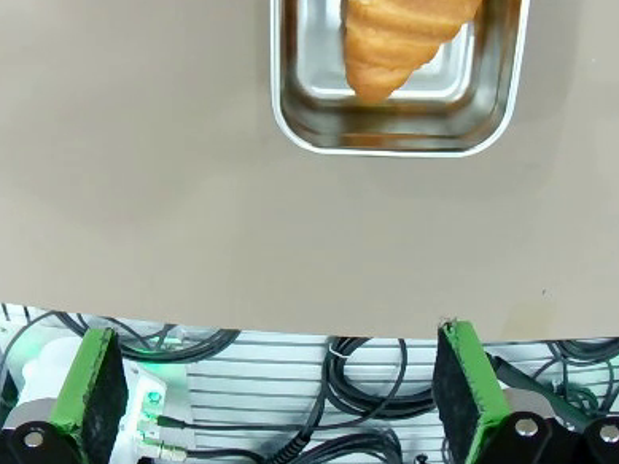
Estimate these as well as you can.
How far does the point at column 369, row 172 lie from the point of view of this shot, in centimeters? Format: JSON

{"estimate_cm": 36.9}

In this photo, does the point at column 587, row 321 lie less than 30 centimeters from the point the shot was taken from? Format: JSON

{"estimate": false}

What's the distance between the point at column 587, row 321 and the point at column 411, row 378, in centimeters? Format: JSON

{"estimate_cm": 26.4}

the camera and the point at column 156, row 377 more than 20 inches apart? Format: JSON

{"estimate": true}

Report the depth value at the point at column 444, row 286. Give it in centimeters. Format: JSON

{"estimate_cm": 42.2}

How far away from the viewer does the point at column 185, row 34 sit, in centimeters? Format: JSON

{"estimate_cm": 31.8}

